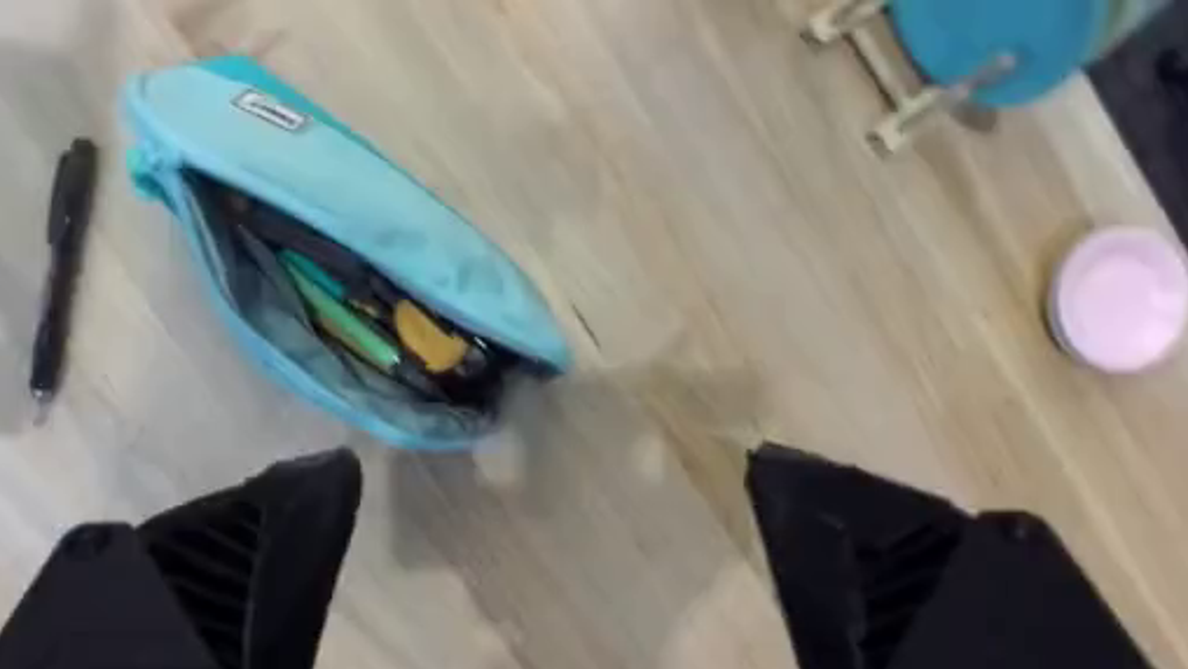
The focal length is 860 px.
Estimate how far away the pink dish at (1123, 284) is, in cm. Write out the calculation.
Real span ~ 8.1 cm
Edge pixels: (1091, 363), (1156, 231)
Span in pixels = sqrt((1156 - 1091)**2 + (363 - 231)**2) = 147 px
Depth = focal length * real span / span in pixels = 860 * 8.1 / 147 = 47.4 cm
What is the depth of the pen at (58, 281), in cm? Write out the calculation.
Real span ~ 14.6 cm
Edge pixels: (36, 422), (81, 138)
Span in pixels = sqrt((81 - 36)**2 + (422 - 138)**2) = 288 px
Depth = focal length * real span / span in pixels = 860 * 14.6 / 288 = 43.6 cm
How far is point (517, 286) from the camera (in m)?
0.395
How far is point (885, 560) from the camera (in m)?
0.139
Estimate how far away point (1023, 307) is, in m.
0.486
